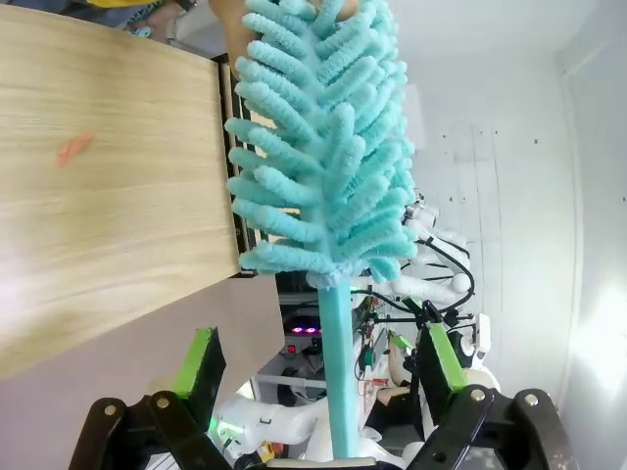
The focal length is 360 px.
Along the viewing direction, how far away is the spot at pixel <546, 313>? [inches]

116.5 in.

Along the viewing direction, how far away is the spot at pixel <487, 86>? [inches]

112.3 in.

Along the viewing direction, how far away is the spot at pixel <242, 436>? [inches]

35.8 in.

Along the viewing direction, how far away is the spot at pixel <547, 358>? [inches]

118.6 in.

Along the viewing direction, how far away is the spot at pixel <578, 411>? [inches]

97.8 in.

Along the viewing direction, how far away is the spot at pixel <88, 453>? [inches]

2.8 in.

